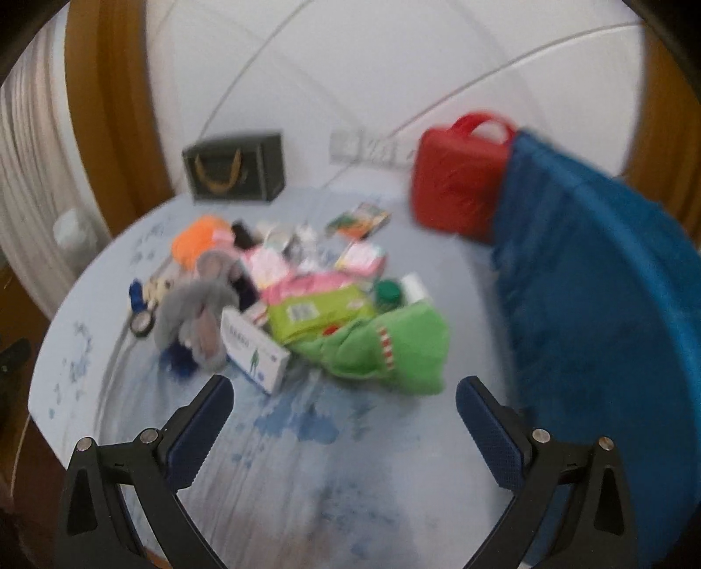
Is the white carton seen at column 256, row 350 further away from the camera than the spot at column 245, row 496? Yes.
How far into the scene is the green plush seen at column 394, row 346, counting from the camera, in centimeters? Its depth is about 28.3 cm.
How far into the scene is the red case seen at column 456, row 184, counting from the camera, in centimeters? It's 45.4 cm away.
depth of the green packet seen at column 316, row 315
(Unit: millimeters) Approximately 385 mm.
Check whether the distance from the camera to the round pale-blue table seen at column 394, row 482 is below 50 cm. Yes.
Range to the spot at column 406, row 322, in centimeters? Its depth is about 28.5 cm.
